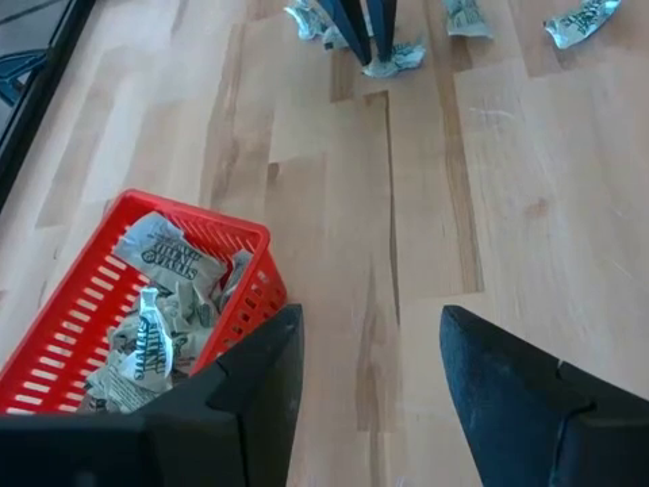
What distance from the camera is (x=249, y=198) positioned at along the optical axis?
0.980 feet

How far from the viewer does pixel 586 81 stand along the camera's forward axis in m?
0.248

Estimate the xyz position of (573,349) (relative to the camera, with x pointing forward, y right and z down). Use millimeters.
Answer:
(188, 109, 47)

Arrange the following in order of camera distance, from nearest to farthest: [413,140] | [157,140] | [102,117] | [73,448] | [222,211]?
[73,448], [413,140], [222,211], [157,140], [102,117]

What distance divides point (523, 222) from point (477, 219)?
0.023 meters

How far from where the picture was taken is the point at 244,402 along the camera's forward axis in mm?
61

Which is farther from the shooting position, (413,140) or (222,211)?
(222,211)

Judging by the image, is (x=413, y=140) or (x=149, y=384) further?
(x=413, y=140)

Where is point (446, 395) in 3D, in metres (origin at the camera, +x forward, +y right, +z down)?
(0.198, 0.056, 0.070)

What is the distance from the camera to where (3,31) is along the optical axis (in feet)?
9.402

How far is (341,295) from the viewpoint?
0.241 metres

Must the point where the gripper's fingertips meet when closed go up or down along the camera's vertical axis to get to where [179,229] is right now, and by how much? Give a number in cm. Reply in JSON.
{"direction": "up", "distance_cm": 2.8}

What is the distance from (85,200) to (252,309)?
0.739ft

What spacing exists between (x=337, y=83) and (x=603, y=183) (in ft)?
0.619

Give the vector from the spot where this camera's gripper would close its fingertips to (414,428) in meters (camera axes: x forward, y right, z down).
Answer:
(0.087, 0.028, 0.064)

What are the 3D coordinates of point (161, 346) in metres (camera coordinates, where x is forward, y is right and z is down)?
(0.208, -0.077, 0.049)

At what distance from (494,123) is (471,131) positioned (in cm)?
1.4

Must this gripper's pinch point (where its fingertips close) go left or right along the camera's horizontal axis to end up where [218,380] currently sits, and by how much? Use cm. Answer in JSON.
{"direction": "left", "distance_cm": 2.9}

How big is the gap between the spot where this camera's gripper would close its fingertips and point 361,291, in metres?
0.129

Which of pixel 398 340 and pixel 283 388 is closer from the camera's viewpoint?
pixel 283 388

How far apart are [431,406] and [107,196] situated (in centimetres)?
29.4

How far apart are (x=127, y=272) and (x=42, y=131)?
0.270 meters

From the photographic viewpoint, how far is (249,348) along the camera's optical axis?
8.0 centimetres

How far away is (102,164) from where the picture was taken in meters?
0.377

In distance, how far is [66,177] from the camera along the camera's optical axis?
1.264 ft

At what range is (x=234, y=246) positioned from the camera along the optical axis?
0.762 ft

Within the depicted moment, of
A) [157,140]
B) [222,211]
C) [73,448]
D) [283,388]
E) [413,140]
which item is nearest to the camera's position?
[73,448]
